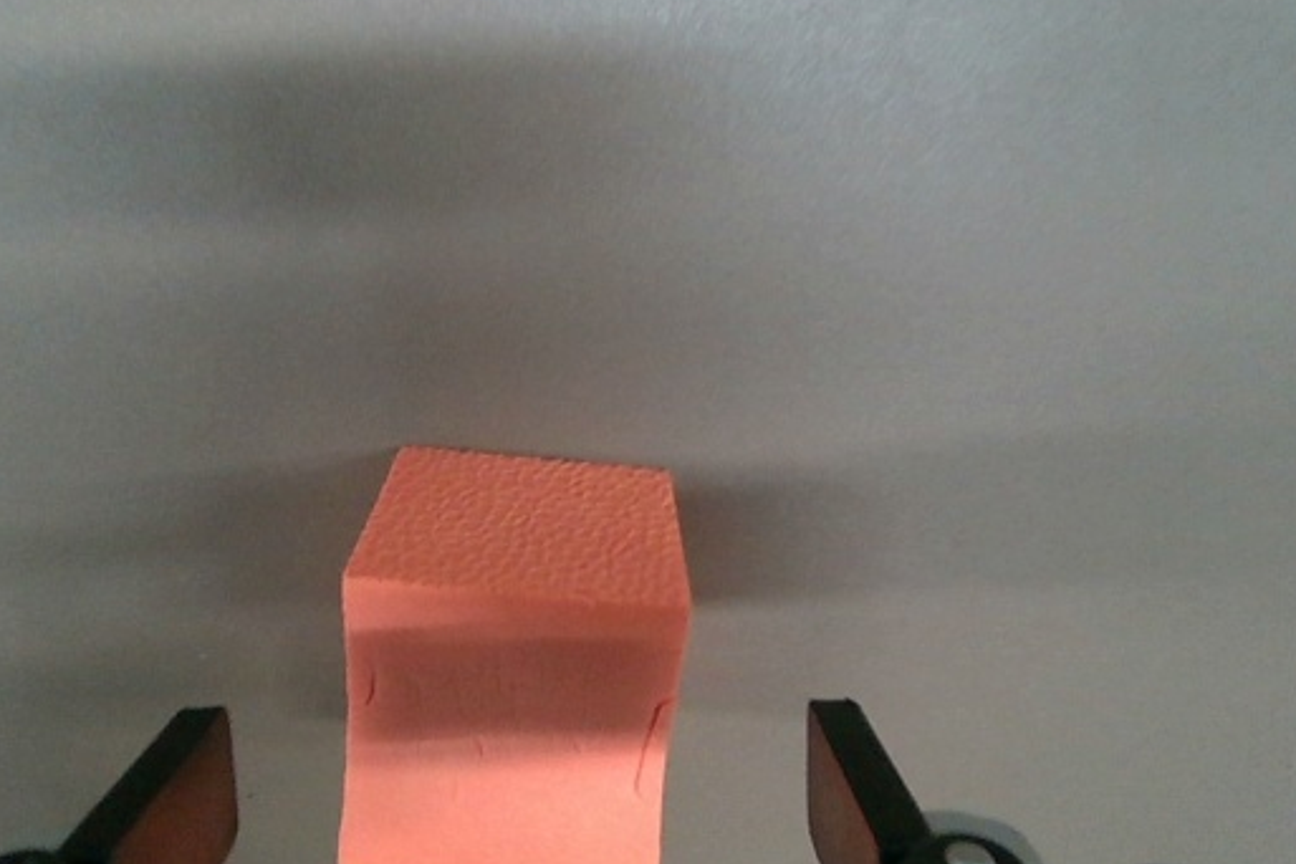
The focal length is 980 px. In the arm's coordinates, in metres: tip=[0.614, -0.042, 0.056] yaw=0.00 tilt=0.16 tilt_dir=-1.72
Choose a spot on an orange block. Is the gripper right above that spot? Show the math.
Orange block: pixel (516, 584)
Where the gripper would land: (523, 719)
Error right in the image ≈ -0.001 m
Error up in the image ≈ 0.024 m
Image right, in the arm's axes = (cos(yaw), sin(yaw)) = (cos(0.00), sin(0.00)) = (1.000, 0.000)
Image up, in the arm's axes = (-sin(yaw), cos(yaw)) = (0.000, 1.000)
Move = error right × image right + error up × image up = -0.001 × (1.000, 0.000) + 0.024 × (0.000, 1.000) = (-0.001, 0.024) m
Goal = tip + move = (0.614, -0.042) + (-0.001, 0.024) = (0.613, -0.018) m
Distance to move = √((-0.001)² + 0.024²) = 0.024 m
Lined up (within 0.02 m)? 0.024 ≥ 0.02, so no
